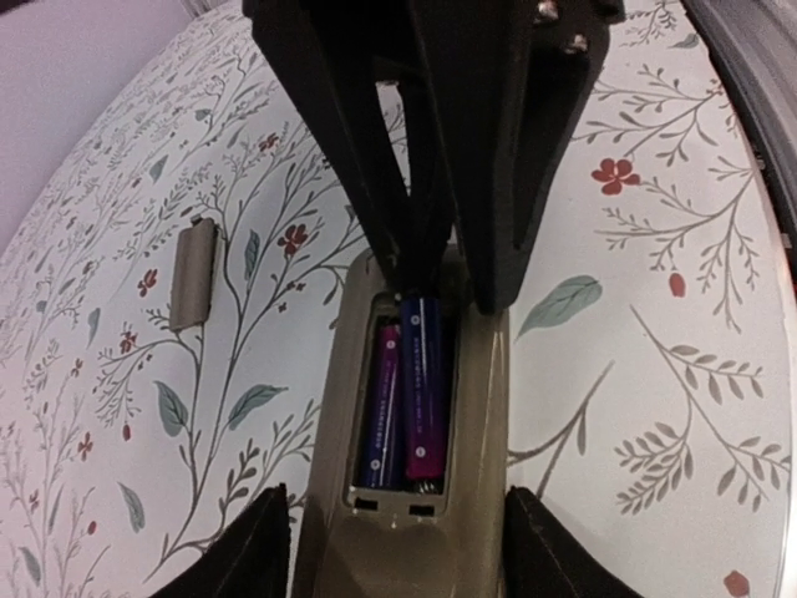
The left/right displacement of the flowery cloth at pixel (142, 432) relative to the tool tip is 0.108 metres to the left.
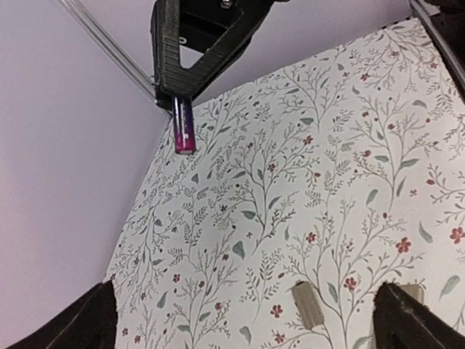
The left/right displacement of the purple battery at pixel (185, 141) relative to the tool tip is 0.028 metres to the left.
